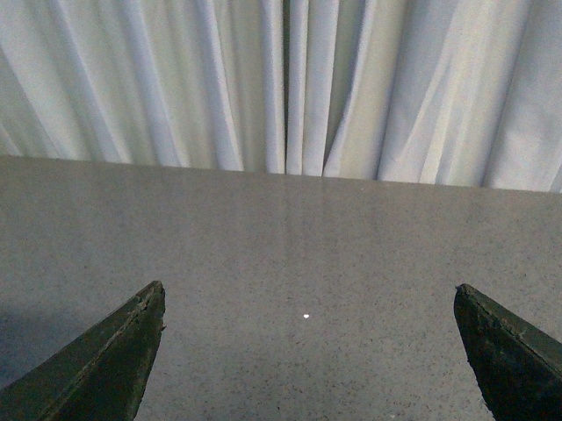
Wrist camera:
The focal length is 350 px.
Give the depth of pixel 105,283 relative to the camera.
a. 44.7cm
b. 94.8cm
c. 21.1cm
a.
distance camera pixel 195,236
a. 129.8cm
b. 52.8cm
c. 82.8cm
b.
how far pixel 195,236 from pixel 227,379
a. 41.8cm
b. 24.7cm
b.
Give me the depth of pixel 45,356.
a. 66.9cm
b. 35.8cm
b.
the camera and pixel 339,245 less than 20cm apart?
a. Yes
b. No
b.
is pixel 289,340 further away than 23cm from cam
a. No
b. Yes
b.
